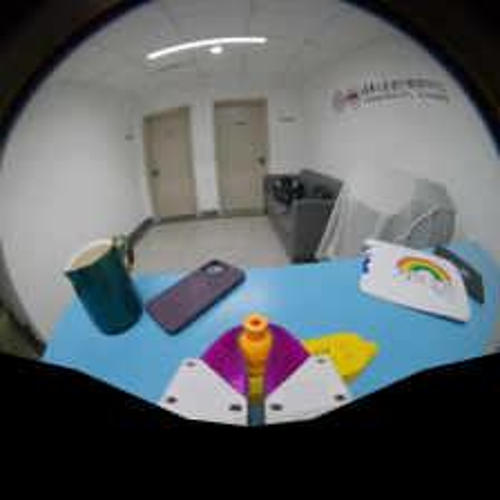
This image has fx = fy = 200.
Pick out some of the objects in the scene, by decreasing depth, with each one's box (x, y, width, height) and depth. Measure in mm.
beige door: [145, 109, 51, 110], 3118 mm
beige door: [214, 100, 54, 110], 2904 mm
black bag: [275, 176, 31, 29], 2514 mm
black bag: [308, 185, 25, 14], 2043 mm
gray sofa: [263, 170, 81, 93], 1643 mm
white sheet: [317, 165, 138, 96], 685 mm
purple phone case: [145, 259, 101, 74], 264 mm
green ceramic pitcher: [65, 234, 78, 99], 189 mm
yellow plastic object: [301, 333, 76, 51], 158 mm
yellow plastic object: [250, 377, 13, 29], 140 mm

